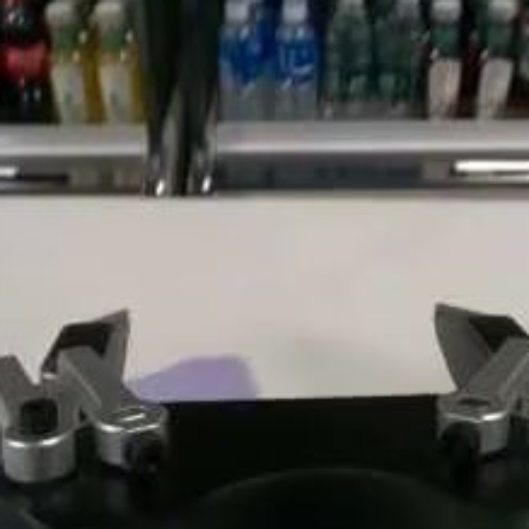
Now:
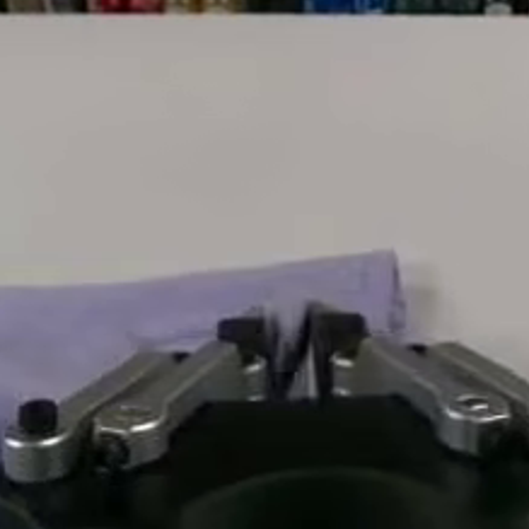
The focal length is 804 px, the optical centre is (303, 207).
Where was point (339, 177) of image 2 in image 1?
out of view
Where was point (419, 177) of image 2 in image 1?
out of view
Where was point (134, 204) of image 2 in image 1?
out of view
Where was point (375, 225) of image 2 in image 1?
out of view
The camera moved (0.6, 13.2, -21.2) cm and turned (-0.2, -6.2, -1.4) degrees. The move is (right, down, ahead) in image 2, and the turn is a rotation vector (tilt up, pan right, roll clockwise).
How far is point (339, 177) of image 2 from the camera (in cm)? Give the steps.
Match in image 1: out of view, so can't triangulate
Depth by eye ≈ 40.8 cm
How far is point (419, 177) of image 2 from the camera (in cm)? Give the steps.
Match in image 1: out of view, so can't triangulate
Depth by eye ≈ 40.5 cm
